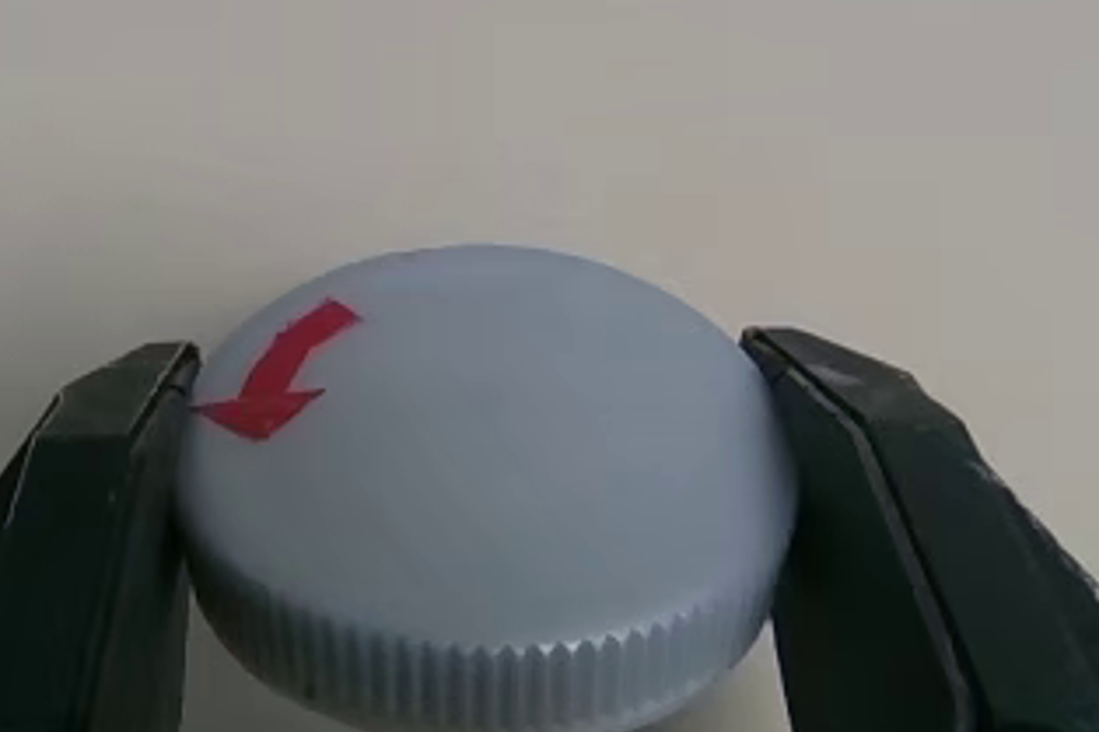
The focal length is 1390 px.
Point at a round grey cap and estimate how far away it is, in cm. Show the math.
Position in the image: (481, 478)
Edges: (180, 497), (796, 497)
Span in the image = 796 - 180 = 616 px
True span ≈ 4.7 cm
Depth = focal length · true span / span in the image = 1390 · 4.7 / 616 = 10.6 cm
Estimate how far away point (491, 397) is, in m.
0.110
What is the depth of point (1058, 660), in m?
0.078
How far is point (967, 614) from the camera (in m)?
0.082
